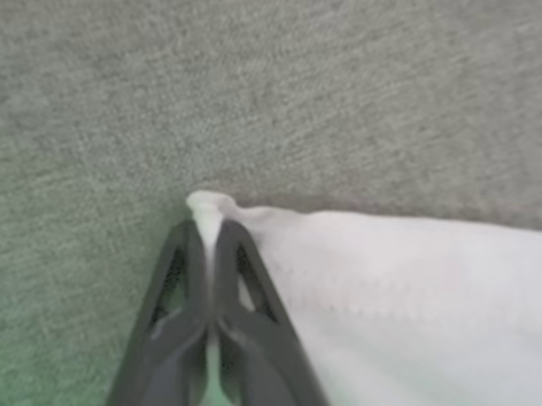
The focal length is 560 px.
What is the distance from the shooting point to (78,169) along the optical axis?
0.093 metres

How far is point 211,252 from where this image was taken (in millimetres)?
91

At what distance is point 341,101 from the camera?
10.5cm

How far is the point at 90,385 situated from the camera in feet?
0.304

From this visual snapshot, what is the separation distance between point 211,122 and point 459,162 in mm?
48

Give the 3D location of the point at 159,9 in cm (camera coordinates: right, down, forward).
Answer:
(-2.0, -3.4, 9.8)

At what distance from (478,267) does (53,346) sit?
0.254 feet

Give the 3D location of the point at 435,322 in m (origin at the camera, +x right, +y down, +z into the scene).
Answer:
(0.030, 0.022, 0.108)

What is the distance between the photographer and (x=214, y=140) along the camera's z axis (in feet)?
0.325

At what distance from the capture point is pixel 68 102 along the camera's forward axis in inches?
3.67

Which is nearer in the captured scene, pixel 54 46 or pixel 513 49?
pixel 54 46

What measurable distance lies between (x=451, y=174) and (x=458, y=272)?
0.060 feet

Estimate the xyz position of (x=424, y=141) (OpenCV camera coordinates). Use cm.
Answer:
(2.9, -1.2, 10.9)

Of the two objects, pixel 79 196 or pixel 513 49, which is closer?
pixel 79 196

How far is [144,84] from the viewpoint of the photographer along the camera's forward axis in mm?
96

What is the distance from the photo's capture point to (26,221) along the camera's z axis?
0.298ft

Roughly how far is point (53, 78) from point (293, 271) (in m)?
0.054

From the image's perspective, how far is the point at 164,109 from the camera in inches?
3.82
